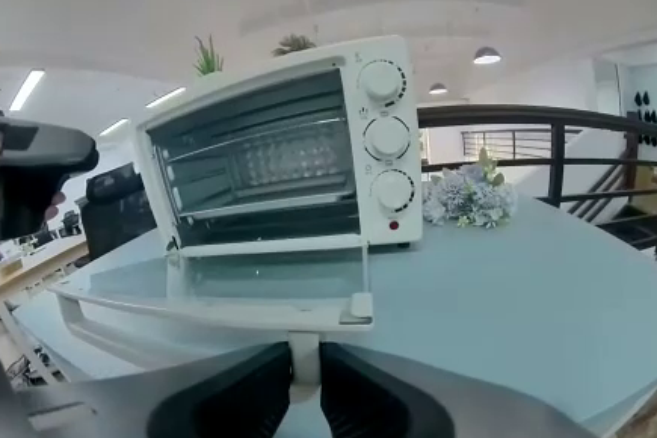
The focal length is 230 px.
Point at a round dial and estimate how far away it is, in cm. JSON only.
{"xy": [388, 136], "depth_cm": 23.3}
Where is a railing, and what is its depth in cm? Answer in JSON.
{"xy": [449, 115], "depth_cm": 72.8}
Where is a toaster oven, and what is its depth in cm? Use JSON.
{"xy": [298, 153], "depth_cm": 51.0}
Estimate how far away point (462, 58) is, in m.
3.85
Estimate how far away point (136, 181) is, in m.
1.04
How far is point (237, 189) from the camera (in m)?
0.55
